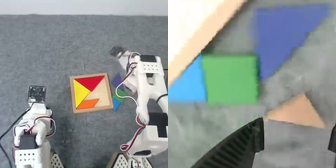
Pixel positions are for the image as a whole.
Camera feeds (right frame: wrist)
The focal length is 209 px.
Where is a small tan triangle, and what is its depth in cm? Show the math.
Pixel: (296, 112)
Opposite edges: (294, 124), (298, 94)
Size in the image = √((298 − 294)² + (124 − 94)²) = 30 px
Real size ≈ 2.3 cm
Depth = focal length × real size / size in the image = 209 × 2.3 / 30 = 16.0 cm
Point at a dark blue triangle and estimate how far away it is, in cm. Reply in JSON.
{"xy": [282, 31], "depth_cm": 13.2}
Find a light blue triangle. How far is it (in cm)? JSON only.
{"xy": [184, 86], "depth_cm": 14.3}
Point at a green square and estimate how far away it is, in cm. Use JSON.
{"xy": [231, 78], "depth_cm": 14.2}
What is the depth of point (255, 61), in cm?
13.9
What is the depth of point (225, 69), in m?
0.140
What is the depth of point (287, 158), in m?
0.182
